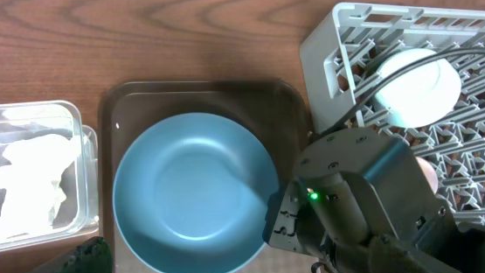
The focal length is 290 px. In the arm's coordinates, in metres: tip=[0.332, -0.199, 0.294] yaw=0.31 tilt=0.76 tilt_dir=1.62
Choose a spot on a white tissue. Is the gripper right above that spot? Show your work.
White tissue: at (40, 157)
Going straight down, the gripper lands at: (182, 233)
Offset right in the picture ≈ -0.169 m
Offset up in the picture ≈ 0.082 m
Picture right, in the arm's axes = (cos(yaw), sin(yaw)) = (cos(0.31), sin(0.31)) = (0.952, 0.305)
Picture up, in the arm's axes = (-sin(yaw), cos(yaw)) = (-0.305, 0.952)
Move = offset right · picture right + offset up · picture up = -0.169 · (0.952, 0.305) + 0.082 · (-0.305, 0.952) = (-0.186, 0.027) m
Goal = tip + move = (0.332, -0.199) + (-0.186, 0.027) = (0.146, -0.172) m
Length of the move = √((-0.186)² + 0.027²) = 0.188 m
Lined up (within 0.02 m)? 0.188 ≥ 0.02, so no
